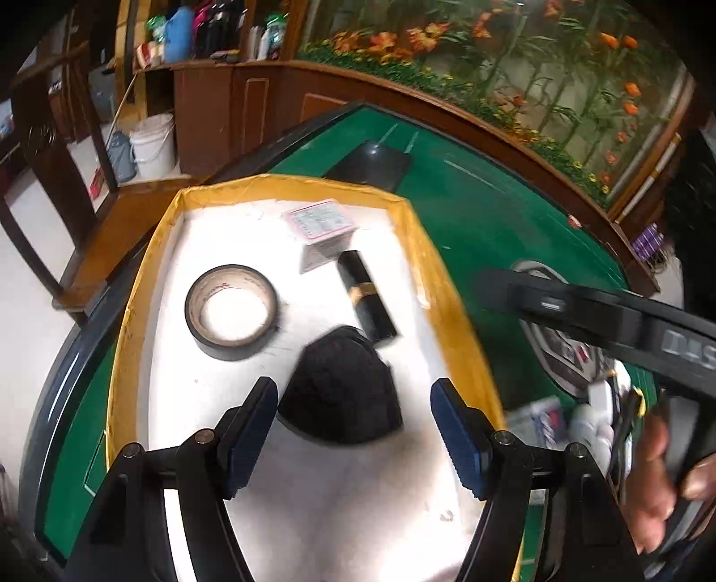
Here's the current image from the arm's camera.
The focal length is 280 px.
Please tell me the depth of pixel (521, 212) as seen from the camera. (in cm) No need to be exact. Digits only.
39
Depth check: which is nearer the camera, pixel (312, 90) or pixel (348, 481)?
pixel (348, 481)
Estimate the true distance between pixel (348, 481) and pixel (377, 232). (in cm) No need to be exact. Digits only.
19
Which is further off, pixel (146, 409) or pixel (377, 232)?
pixel (377, 232)
Determine whether pixel (487, 271) is positioned farther from the camera than pixel (427, 487).
No
